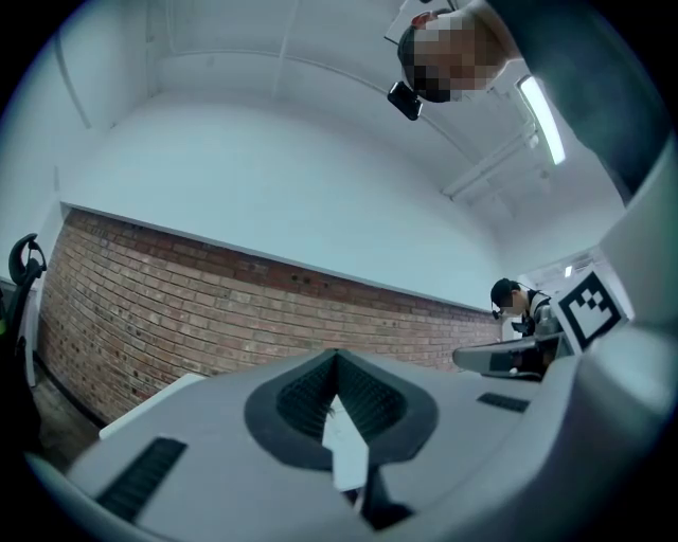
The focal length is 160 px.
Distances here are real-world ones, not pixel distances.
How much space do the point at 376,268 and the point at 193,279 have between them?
103.7 centimetres

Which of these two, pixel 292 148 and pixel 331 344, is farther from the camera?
pixel 292 148

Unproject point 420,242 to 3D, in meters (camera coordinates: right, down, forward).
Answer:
(0.665, -0.222, 1.182)

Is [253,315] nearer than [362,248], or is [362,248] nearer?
[253,315]

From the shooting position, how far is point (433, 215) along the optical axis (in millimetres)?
1400

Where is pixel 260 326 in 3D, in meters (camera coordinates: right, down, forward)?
(-0.394, 0.289, 0.756)

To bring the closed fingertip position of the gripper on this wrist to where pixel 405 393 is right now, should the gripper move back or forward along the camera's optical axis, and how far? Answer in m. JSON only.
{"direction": "back", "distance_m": 0.057}

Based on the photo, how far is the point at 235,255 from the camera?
80.3cm

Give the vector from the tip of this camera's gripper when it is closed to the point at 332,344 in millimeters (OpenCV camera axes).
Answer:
(-33, 368, 753)

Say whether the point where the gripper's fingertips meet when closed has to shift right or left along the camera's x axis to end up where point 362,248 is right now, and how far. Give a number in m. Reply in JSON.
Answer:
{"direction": "right", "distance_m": 0.150}

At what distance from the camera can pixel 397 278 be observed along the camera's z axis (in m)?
0.99

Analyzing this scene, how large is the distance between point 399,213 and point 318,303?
0.93m

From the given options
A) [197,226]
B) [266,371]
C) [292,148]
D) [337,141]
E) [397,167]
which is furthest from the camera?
[397,167]

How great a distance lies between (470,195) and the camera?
1879 mm

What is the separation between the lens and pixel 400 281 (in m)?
0.99

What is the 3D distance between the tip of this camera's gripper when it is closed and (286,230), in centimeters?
78.9

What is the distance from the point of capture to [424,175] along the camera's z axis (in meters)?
1.61

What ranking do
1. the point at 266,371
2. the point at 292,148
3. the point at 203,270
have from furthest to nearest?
1. the point at 292,148
2. the point at 203,270
3. the point at 266,371

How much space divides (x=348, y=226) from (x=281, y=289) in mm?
541

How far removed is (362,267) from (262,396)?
0.88 metres

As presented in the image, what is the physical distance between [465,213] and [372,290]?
197.3 centimetres

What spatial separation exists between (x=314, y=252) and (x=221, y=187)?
648 millimetres

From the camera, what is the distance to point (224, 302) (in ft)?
2.36

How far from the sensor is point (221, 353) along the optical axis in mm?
646

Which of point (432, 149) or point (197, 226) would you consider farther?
point (432, 149)

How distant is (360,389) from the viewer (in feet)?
0.26

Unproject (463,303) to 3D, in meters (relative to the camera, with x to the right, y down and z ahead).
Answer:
(1.147, 0.295, 1.211)
